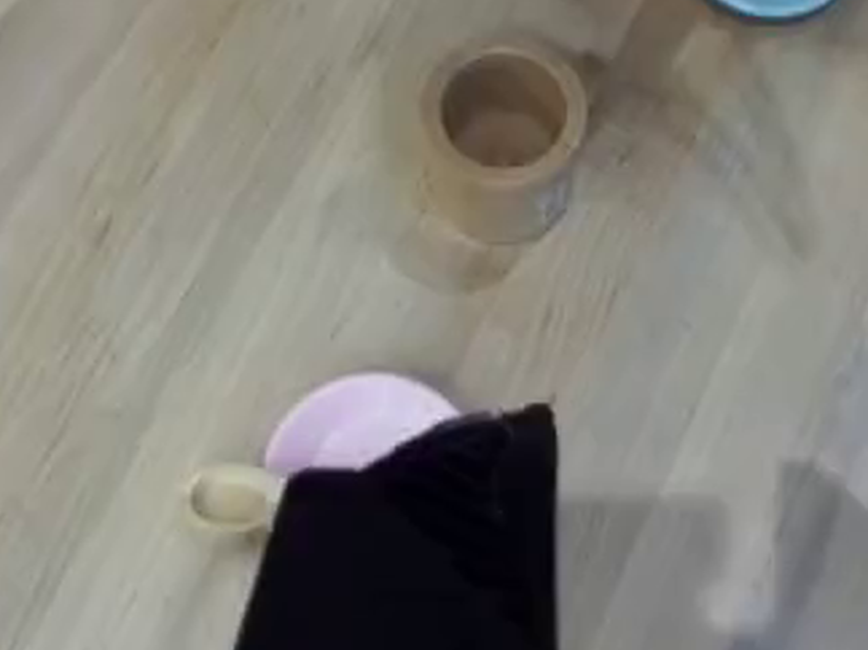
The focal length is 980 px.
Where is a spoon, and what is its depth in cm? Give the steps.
Pixel: (232, 498)
Opposite edges: (235, 466), (235, 533)
Size in pixels = 533 − 466 = 67 px
True size ≈ 2.4 cm
Depth = focal length × true size / size in pixels = 980 × 2.4 / 67 = 35.1 cm
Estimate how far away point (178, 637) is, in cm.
34.8
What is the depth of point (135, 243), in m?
0.38
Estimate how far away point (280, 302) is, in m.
0.38
